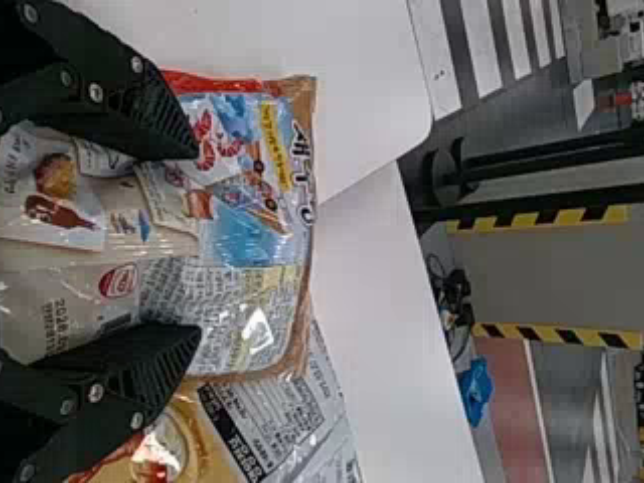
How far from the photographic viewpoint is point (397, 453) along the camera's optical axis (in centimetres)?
42.5

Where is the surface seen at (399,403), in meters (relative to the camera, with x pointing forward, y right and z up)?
(0.439, 0.079, -0.164)

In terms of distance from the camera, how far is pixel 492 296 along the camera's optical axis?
2207 mm

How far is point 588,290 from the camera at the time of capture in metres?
1.909

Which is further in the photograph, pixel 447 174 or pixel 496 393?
pixel 496 393

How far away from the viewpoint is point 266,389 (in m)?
0.246

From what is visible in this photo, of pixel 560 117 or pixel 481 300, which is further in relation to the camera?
pixel 560 117

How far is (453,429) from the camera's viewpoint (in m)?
0.538

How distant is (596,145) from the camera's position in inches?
85.63

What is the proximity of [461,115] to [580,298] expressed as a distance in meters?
1.191

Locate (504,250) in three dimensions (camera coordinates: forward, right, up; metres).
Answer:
(2.081, 0.885, -0.044)

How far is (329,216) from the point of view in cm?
38.4

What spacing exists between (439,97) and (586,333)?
136.7cm

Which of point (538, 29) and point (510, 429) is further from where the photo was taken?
point (538, 29)

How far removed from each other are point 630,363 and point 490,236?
324.98 inches

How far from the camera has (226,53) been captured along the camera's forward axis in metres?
0.256

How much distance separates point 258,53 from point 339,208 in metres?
0.159

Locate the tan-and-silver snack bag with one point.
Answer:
(274, 431)
